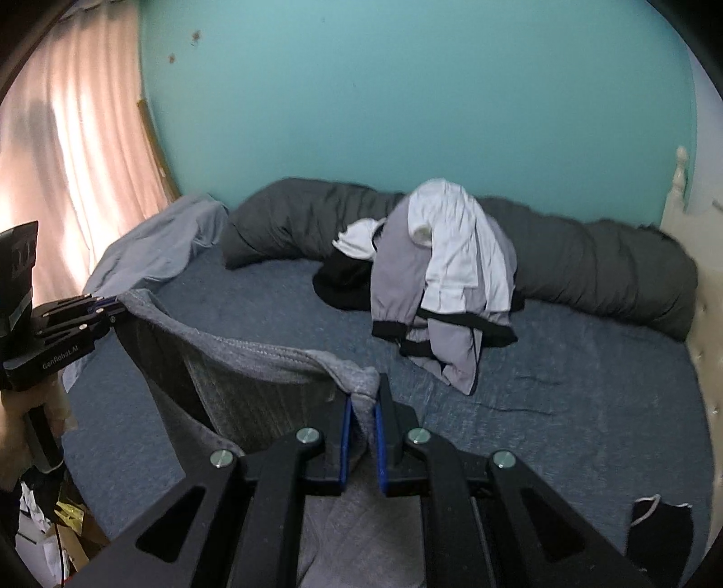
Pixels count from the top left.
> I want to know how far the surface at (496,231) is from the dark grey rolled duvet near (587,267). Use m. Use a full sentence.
The real-world distance between the surface at (496,231) and the dark grey rolled duvet near (587,267) is approximately 0.295 meters.
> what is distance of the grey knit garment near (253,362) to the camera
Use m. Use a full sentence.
Judging by eye, the grey knit garment near (253,362) is 0.134 meters from the camera.
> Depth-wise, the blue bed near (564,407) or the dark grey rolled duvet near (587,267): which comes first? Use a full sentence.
Measured from the camera, the closer of the blue bed near (564,407) and the dark grey rolled duvet near (587,267) is the blue bed.
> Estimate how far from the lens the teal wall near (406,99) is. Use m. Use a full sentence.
The range from the camera to the teal wall near (406,99) is 0.766 meters.
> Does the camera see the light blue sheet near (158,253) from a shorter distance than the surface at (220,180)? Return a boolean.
True
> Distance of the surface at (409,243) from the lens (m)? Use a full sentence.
The camera sees the surface at (409,243) at a depth of 0.654 meters.
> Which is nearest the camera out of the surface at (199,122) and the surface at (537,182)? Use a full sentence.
Looking at the surface at (199,122) and the surface at (537,182), what sits nearer the lens is the surface at (537,182).
